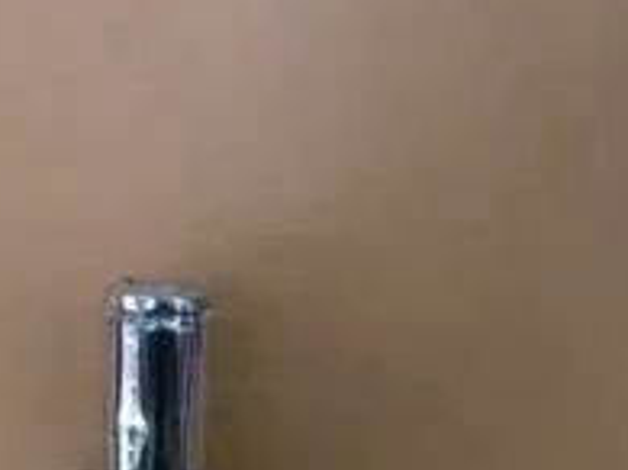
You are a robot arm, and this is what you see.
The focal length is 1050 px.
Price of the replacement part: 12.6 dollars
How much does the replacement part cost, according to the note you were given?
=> The replacement part costs 12.6 dollars.
Guess how far the surface at (175,468) is from the lens. Use mm.
=> about 100 mm
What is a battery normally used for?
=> Powering small electronic devices
Tell me how far into the scene the surface at (359,162) sits, measured from the camera. Use mm.
=> about 107 mm
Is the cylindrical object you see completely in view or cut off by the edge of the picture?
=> It is cut off by the bottom edge of the picture.
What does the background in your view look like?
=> It is a plain, blurry brown surface.
Could you estimate how far the silvery battery at pixel (159,394) is from the camera? Use mm.
=> about 99 mm
